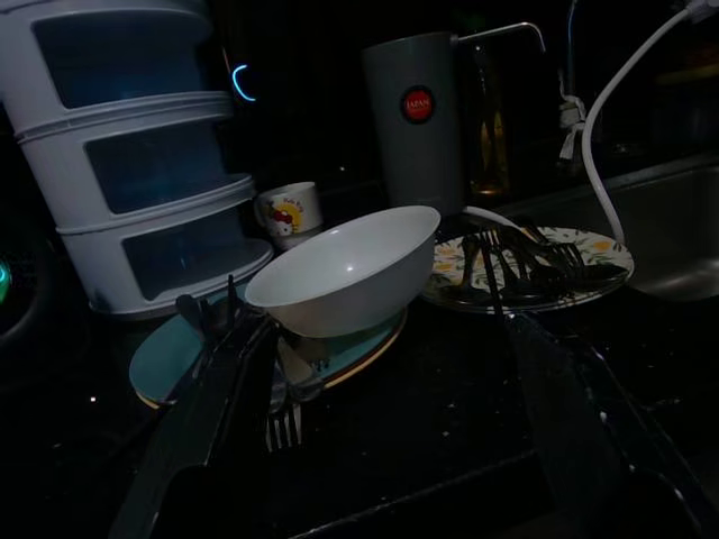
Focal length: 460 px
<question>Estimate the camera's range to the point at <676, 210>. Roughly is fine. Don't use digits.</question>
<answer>seventy-three centimetres</answer>
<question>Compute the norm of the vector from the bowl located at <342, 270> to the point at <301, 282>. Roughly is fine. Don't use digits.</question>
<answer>four centimetres</answer>
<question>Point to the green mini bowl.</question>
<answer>not visible</answer>
